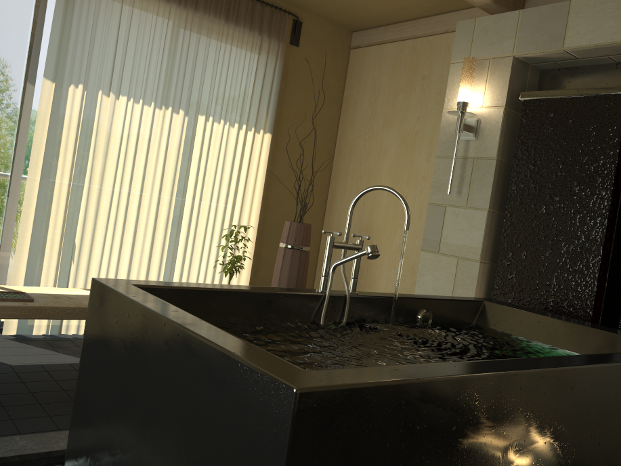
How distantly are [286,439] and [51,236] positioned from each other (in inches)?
125

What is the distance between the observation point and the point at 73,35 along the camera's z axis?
3.72 m

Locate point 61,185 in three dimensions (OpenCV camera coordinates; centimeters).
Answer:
(-158, -30, 379)

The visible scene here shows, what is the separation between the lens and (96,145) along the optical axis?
3.89 metres

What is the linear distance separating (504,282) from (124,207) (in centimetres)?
250

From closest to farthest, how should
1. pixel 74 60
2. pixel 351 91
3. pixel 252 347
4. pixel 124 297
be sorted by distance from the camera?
pixel 252 347
pixel 124 297
pixel 74 60
pixel 351 91

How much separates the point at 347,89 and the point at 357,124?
37 centimetres

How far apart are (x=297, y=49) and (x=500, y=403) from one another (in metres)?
3.91

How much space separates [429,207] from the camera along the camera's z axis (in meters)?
3.93

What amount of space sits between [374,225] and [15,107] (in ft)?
8.79

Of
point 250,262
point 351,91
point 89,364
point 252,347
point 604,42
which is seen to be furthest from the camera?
point 351,91

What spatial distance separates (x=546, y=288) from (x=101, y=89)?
9.75 ft

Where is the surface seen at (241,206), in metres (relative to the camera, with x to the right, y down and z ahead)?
(-0.54, -0.21, 4.65)

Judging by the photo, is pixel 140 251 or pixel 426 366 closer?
pixel 426 366

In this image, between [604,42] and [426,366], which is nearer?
[426,366]

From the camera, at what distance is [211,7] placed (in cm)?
427

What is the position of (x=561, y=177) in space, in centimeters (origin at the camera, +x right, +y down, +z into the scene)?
(136, -30, 327)

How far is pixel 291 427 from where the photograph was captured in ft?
3.47

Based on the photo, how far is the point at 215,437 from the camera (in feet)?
4.07

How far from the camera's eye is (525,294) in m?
3.37

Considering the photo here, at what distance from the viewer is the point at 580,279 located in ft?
10.3

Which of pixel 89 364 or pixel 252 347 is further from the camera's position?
pixel 89 364

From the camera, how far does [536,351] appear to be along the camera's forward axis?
8.14 ft
